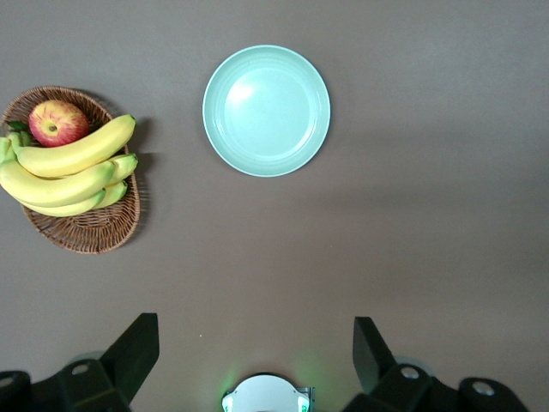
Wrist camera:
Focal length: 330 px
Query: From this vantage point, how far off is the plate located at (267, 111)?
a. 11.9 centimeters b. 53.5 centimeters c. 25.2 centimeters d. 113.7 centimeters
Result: b
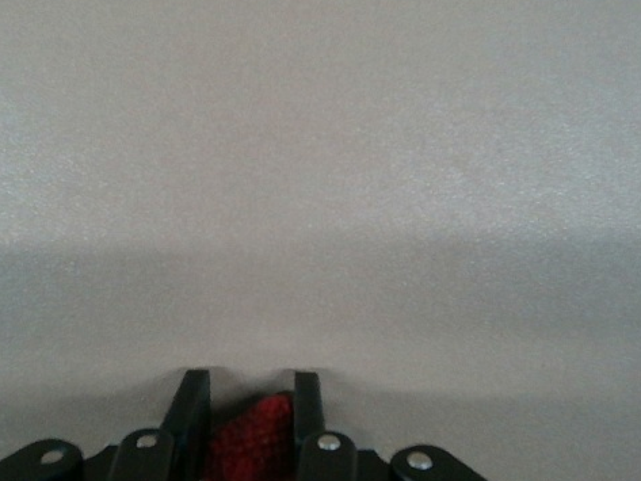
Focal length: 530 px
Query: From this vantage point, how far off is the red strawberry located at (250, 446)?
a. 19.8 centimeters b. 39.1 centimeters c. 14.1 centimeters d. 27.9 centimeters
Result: c
